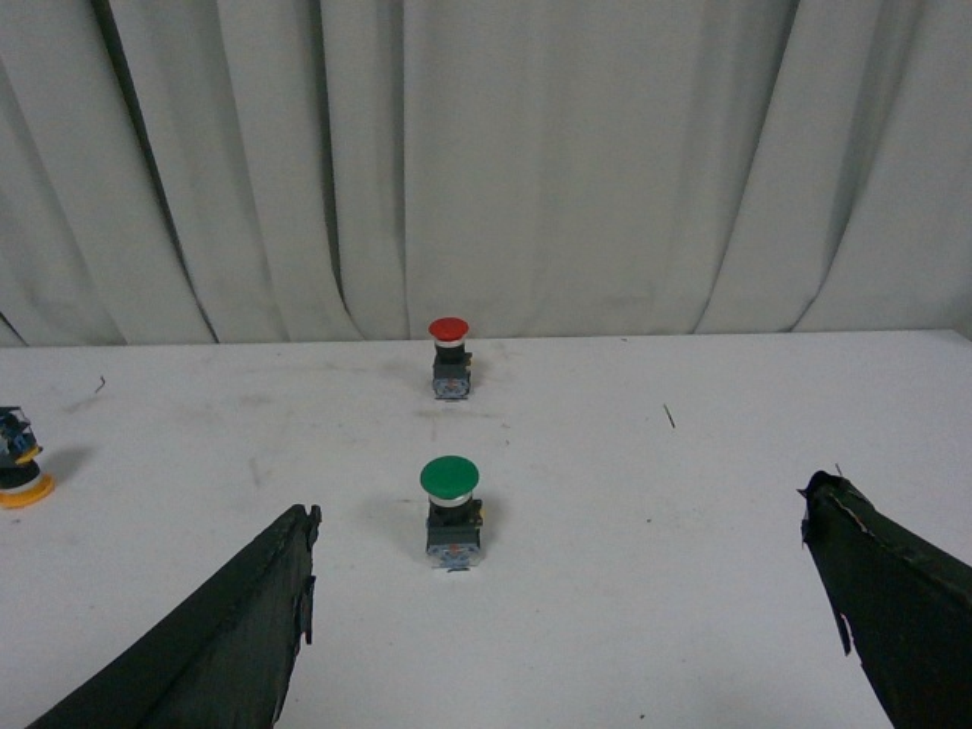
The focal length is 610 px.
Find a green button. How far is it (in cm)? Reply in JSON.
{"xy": [450, 477], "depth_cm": 39.4}
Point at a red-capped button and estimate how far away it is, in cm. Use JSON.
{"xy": [447, 330], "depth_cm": 57.6}
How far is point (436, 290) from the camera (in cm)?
67.3
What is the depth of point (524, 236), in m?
0.633
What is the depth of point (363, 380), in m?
0.645
